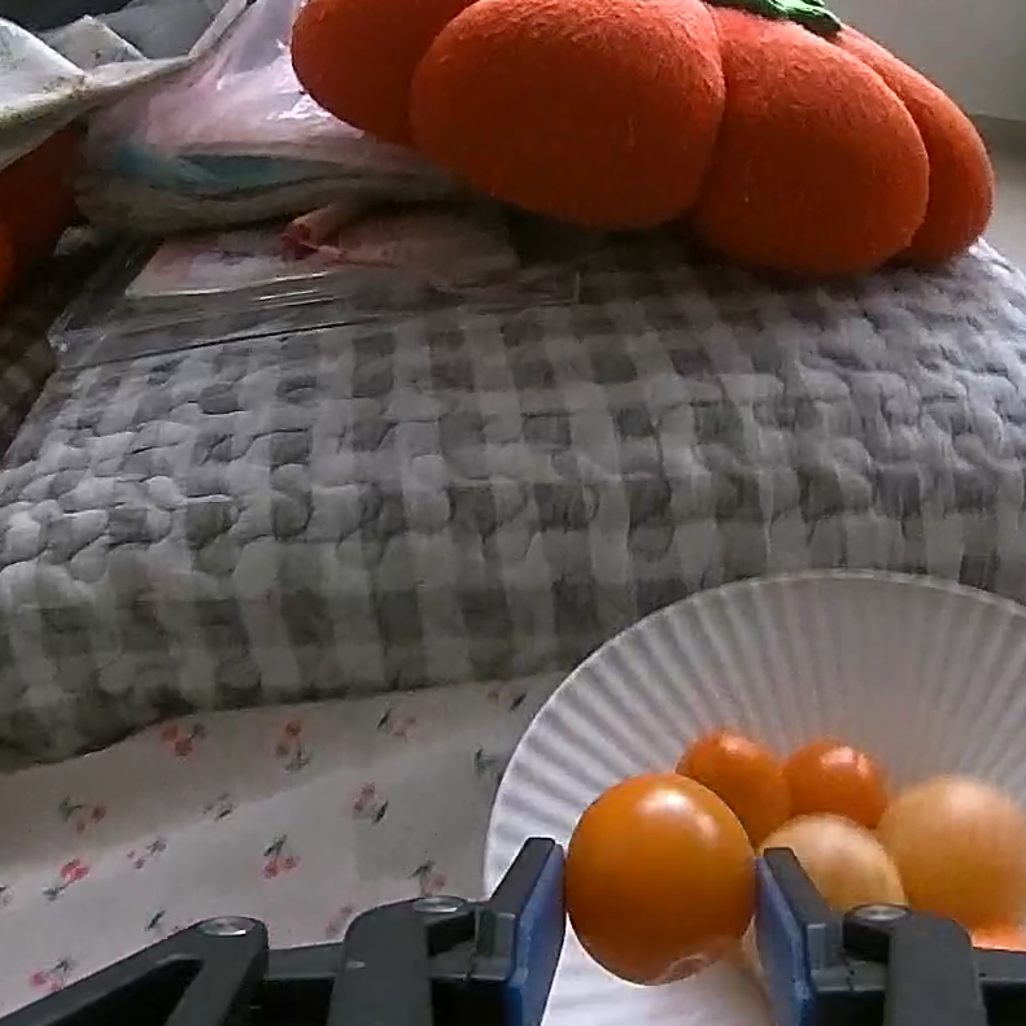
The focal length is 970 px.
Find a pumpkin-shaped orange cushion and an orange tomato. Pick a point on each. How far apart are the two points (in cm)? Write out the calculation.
Pumpkin-shaped orange cushion: pixel (596, 81), depth ≈ 32.7 cm
Orange tomato: pixel (660, 870), depth ≈ 14.9 cm
Offset across the image ≈ 25.3 cm
Depth offset = 32.7 − 14.9 = 17.8 cm
Straight-line distance = √(offset across the image² + depth offset²) = √(25.3² + 17.8²) = 30.9 cm
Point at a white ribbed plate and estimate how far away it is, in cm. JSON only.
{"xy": [942, 677], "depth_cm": 30.5}
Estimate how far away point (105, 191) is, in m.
0.425
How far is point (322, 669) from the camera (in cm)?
32.1
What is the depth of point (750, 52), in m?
0.359
